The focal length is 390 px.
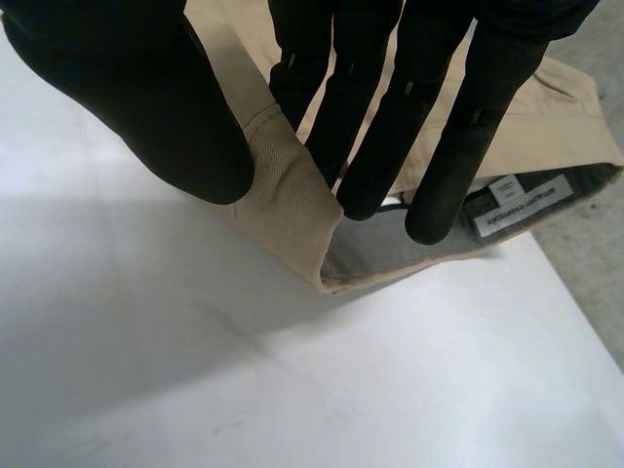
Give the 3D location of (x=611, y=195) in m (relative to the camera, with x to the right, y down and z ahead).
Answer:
(0.371, -0.043, 0.466)

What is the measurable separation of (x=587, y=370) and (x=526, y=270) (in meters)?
0.13

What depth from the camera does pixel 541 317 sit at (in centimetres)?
44.3

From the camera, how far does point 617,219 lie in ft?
1.52

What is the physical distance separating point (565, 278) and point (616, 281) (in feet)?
0.17

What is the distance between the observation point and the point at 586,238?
485 millimetres

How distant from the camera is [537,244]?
0.52 metres

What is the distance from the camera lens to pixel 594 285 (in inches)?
18.95

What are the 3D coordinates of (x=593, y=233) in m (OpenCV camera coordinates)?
(0.359, 0.003, 0.479)

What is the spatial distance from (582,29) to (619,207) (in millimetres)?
228

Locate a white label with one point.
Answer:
[523, 205]

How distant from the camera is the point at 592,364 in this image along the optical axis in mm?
444

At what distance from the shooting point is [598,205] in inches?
18.71

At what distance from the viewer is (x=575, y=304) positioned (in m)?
0.49
